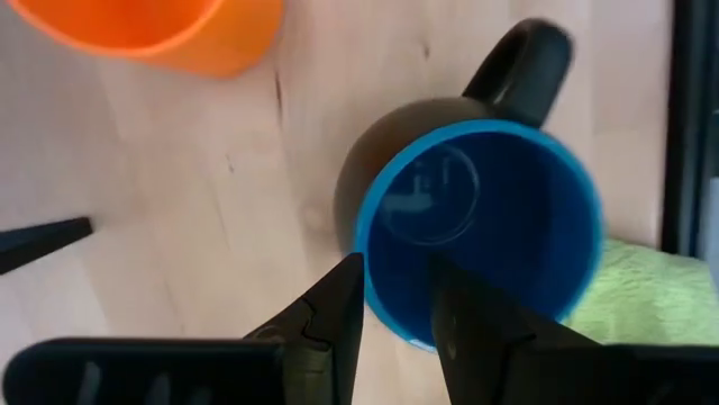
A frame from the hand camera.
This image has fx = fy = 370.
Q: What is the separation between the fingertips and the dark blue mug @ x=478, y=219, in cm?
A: 10.1 cm
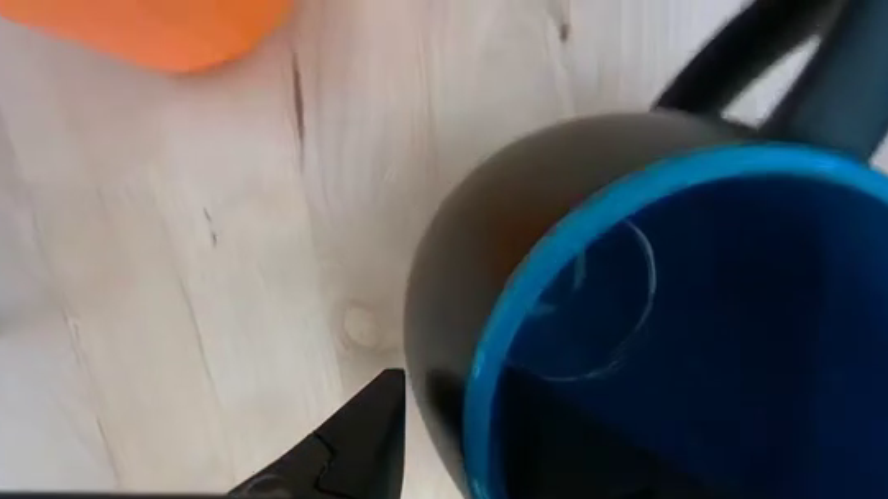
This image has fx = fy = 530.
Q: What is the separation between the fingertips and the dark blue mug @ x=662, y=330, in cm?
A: 8.7 cm
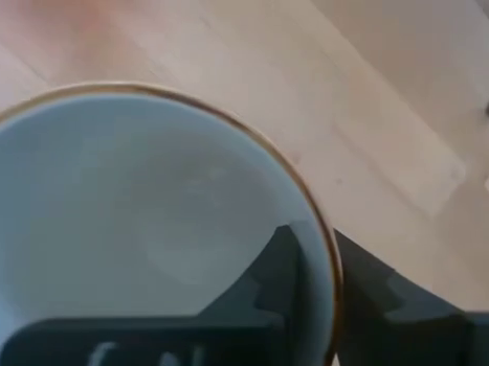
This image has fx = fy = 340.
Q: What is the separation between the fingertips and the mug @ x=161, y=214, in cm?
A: 5.5 cm
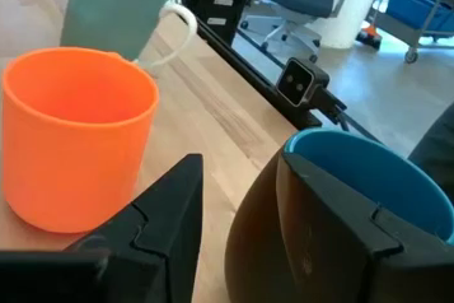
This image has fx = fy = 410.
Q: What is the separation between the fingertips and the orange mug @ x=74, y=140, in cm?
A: 12.4 cm
